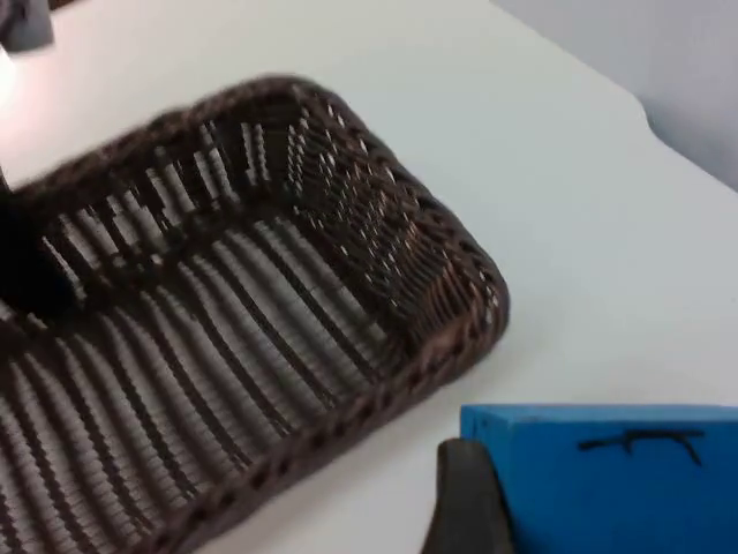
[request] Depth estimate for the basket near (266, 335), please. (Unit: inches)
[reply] About 20.4 inches.
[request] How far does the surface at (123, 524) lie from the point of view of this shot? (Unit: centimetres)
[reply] Its depth is about 44.9 centimetres.
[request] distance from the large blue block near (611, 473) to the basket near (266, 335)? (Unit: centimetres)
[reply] That's roughly 43.6 centimetres.
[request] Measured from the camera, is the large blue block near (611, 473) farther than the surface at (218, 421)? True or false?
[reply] False.
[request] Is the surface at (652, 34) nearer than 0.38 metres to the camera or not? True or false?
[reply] False.
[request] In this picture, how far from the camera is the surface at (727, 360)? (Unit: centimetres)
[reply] Its depth is about 50.5 centimetres.
